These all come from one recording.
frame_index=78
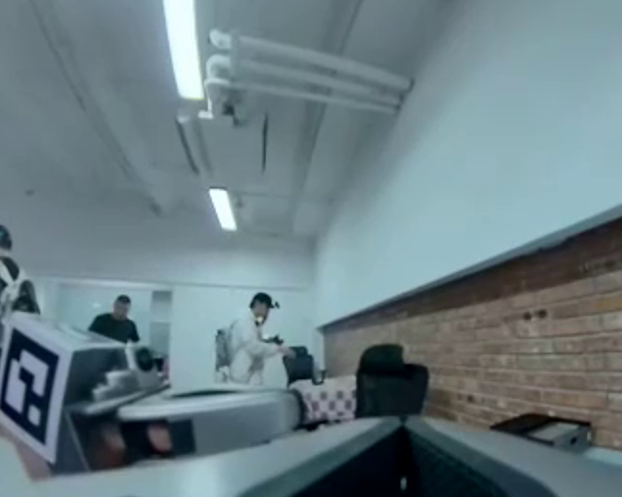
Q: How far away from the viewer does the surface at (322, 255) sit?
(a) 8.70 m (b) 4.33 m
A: b
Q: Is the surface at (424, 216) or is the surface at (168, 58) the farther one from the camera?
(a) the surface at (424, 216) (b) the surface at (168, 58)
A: b
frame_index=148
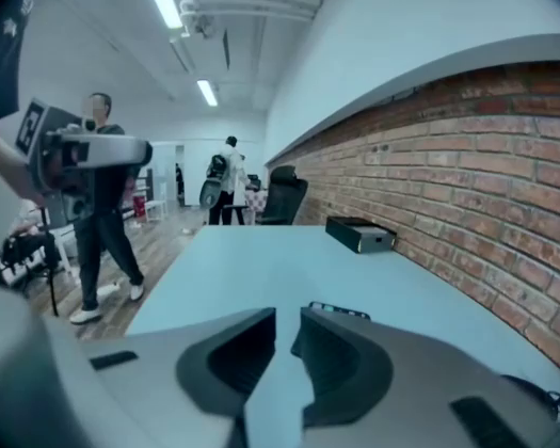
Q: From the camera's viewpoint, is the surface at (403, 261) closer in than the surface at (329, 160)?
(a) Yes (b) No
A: a
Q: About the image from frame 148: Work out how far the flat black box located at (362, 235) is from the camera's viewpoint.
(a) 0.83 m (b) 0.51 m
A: b
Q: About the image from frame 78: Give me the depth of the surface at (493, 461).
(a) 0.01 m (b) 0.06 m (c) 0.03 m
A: b
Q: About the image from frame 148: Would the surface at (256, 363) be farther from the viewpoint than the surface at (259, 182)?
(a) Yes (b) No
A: b
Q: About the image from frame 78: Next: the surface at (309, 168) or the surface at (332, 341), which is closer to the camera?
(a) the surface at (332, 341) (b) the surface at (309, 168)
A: b
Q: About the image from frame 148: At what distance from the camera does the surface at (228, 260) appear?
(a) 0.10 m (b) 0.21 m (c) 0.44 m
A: c
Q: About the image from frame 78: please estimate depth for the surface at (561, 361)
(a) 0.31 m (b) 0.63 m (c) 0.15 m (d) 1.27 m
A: b
